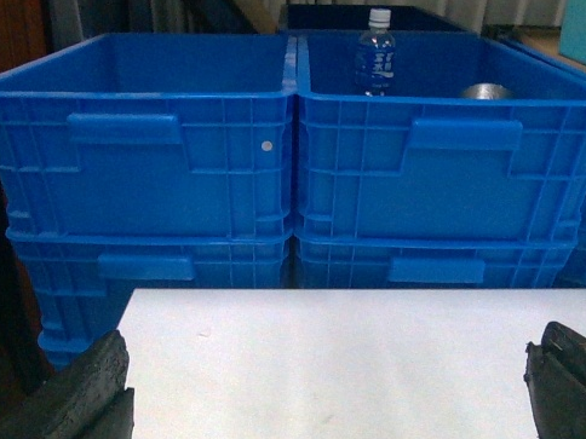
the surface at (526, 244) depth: 52.7 centimetres.
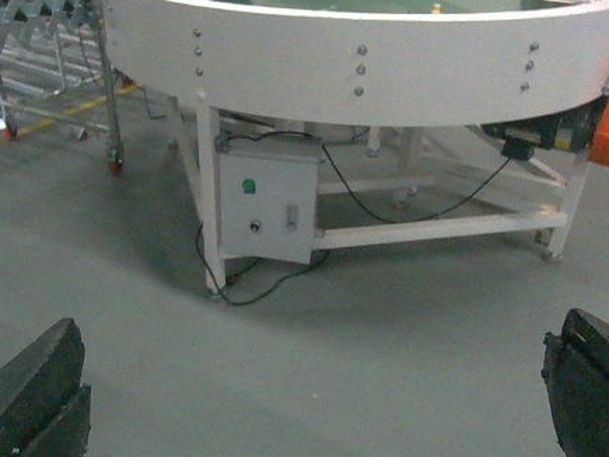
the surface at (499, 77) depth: 128.1 centimetres.
